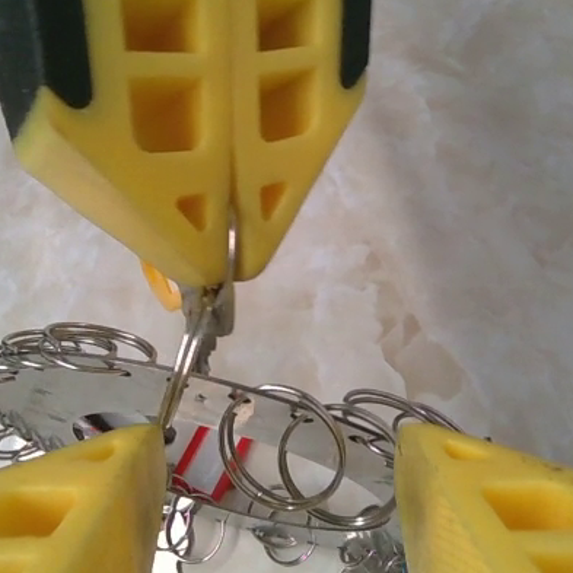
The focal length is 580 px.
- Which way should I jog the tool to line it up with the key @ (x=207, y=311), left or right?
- Left.
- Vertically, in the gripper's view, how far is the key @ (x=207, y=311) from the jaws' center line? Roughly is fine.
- Up 2 cm.
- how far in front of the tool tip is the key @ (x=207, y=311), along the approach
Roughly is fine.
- 1 cm.
